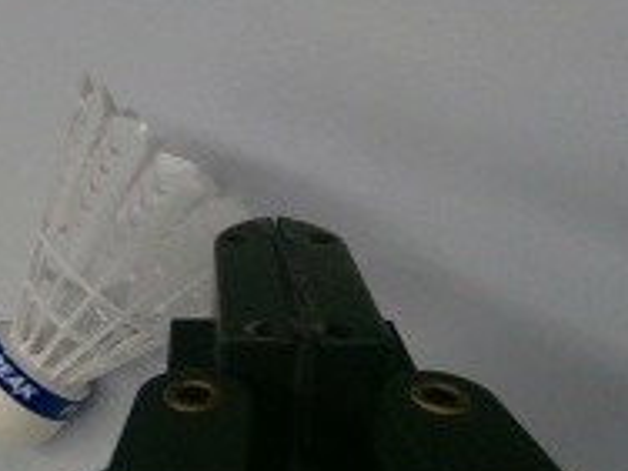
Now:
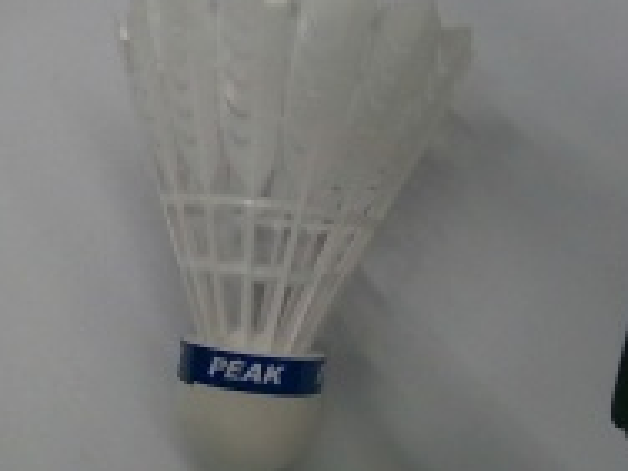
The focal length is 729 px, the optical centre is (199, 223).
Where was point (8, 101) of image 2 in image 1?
out of view
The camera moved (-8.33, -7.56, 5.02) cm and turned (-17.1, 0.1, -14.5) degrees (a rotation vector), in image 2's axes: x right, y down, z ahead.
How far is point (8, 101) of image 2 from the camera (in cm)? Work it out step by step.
Same point in image 1: out of view, so can't triangulate
Depth by eye: about 17.9 cm
